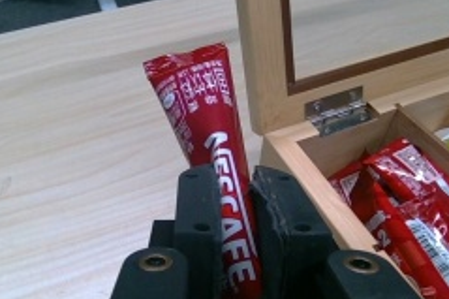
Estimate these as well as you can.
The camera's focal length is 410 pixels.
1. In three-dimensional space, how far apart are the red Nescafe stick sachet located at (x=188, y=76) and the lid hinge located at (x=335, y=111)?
approximately 0.132m
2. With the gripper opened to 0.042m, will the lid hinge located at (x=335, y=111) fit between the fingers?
yep
